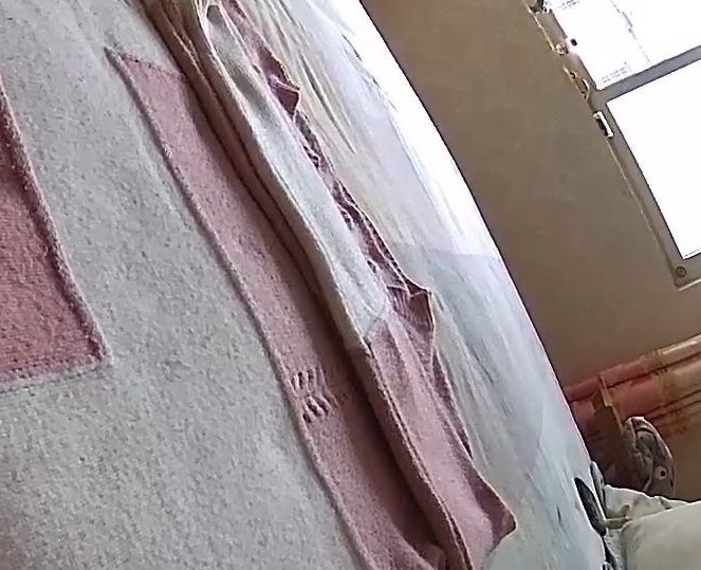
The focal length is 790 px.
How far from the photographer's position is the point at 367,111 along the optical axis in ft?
2.74

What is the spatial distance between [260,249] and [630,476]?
69.12 inches

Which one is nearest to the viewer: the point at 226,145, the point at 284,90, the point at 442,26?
the point at 226,145

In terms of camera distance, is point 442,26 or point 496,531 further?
point 442,26

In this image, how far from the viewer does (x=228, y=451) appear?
253 mm

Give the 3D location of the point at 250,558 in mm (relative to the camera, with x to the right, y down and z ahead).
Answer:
(-30, 85, 234)

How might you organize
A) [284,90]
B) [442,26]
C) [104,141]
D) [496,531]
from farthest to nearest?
[442,26], [284,90], [496,531], [104,141]

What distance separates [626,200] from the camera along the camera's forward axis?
256.1 cm

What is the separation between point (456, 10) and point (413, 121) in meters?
1.68

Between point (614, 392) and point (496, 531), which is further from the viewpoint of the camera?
point (614, 392)

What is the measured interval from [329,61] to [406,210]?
6.69 inches

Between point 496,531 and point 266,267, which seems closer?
point 266,267

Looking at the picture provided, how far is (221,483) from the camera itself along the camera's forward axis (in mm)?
240

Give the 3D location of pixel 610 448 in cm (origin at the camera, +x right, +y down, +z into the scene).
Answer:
(69.1, 39.3, 195.8)

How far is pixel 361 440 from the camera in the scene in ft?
1.18

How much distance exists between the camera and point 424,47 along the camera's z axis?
2697mm

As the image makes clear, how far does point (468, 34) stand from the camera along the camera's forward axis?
8.749ft

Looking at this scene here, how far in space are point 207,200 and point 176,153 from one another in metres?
0.02

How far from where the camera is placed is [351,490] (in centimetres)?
32.5

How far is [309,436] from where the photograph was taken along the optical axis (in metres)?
0.31

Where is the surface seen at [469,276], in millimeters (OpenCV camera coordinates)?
(141, -13, 930)

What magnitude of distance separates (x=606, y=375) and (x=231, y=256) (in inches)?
91.24

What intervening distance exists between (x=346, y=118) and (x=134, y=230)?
48.3 cm
